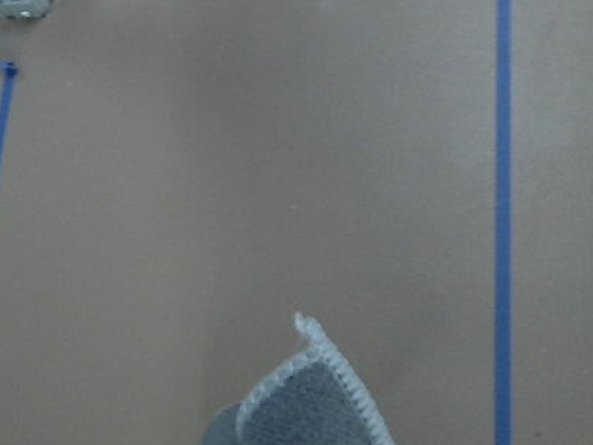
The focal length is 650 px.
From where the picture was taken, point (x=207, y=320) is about 18.3 inches away.
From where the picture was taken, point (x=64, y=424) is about 18.1 inches away.
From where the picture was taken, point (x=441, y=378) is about 17.0 inches away.
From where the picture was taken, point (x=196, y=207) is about 19.4 inches away.
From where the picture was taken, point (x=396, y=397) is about 17.0 inches away.
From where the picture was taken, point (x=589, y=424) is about 16.2 inches away.
